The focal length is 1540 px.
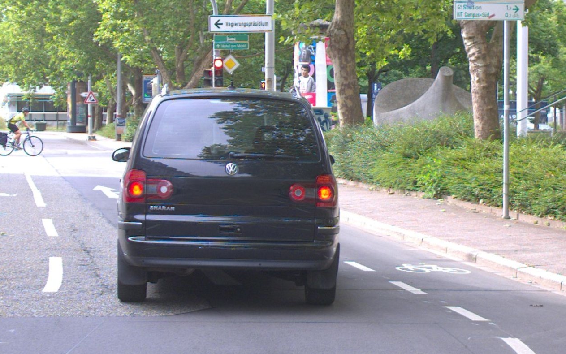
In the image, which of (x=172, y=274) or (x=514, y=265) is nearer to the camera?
(x=172, y=274)

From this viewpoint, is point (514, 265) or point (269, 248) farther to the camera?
point (514, 265)

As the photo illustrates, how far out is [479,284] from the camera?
1475cm

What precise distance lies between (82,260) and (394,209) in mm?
8912

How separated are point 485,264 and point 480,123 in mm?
11892

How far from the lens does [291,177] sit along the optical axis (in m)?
11.4

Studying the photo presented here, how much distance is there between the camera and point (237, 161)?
11.5m

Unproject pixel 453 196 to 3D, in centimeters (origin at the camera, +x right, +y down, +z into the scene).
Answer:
(280, 31, 2530)

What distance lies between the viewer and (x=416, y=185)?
2707cm

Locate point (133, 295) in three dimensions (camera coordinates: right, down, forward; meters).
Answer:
(-1.16, 0.91, 11.96)

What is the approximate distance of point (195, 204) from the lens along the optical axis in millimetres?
11391

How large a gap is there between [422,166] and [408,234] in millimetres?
6619

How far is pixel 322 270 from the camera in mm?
11495

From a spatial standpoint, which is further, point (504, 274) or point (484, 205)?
point (484, 205)

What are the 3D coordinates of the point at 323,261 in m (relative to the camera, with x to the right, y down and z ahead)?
(0.30, 0.62, 11.35)

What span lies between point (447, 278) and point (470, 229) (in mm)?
5209

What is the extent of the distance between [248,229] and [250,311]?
90 cm

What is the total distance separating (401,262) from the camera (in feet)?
54.5

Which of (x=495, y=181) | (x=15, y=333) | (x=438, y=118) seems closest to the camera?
(x=15, y=333)

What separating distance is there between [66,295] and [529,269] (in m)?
5.10

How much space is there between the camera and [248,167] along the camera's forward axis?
1138 centimetres

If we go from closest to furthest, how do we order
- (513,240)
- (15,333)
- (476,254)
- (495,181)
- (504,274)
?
1. (15,333)
2. (504,274)
3. (476,254)
4. (513,240)
5. (495,181)

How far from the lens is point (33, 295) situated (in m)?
12.8
